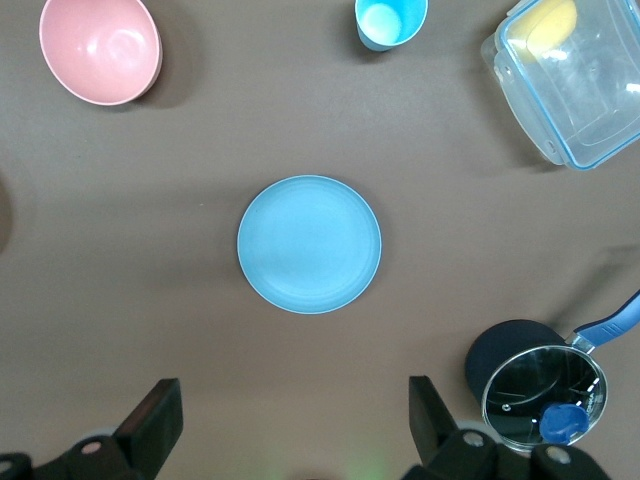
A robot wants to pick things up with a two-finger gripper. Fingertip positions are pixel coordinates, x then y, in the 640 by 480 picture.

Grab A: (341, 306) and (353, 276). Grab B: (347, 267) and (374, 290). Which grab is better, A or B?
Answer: B

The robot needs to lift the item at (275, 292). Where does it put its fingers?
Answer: [[336, 279], [357, 304]]

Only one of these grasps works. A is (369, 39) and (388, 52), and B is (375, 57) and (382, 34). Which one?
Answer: B

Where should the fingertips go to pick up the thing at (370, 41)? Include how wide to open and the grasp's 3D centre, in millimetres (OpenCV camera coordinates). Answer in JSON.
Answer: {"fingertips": [[367, 54], [378, 34]], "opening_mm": 26, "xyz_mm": [61, -240, 469]}

